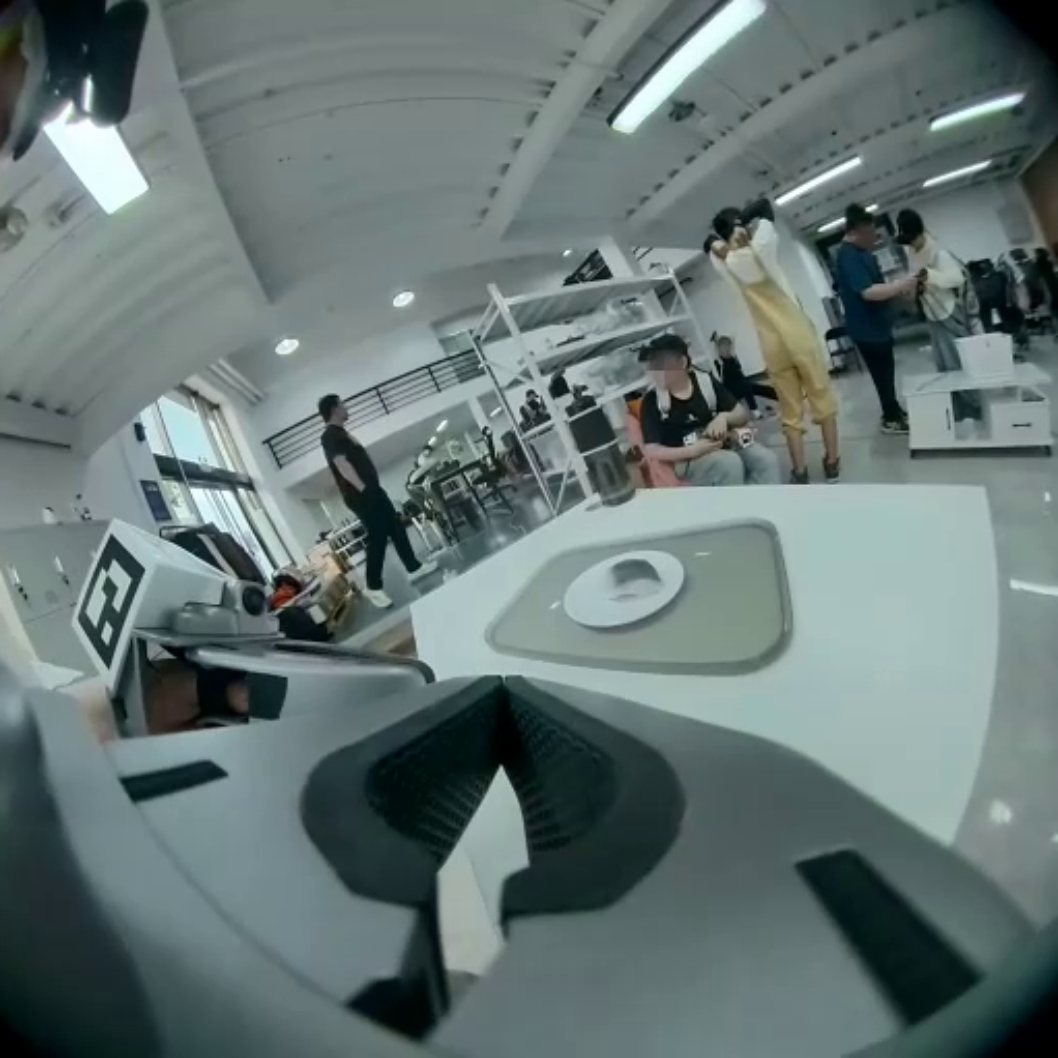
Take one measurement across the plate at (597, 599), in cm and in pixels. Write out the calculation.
True span ≈ 15.3 cm
Edges: (566, 609), (684, 570)
Span in the image = √((684 - 566)² + (609 - 570)²) = 124 px
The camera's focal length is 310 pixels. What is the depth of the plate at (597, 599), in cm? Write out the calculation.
Distance from the camera = focal length × true span / span in the image = 310 × 15.3 / 124 = 38.2 cm
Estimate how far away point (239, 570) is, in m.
2.389
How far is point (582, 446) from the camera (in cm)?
68.2
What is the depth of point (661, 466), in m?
1.618
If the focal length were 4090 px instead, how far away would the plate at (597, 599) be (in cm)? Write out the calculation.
Distance from the camera = focal length × true span / span in the image = 4090 × 15.3 / 124 = 504.7 cm
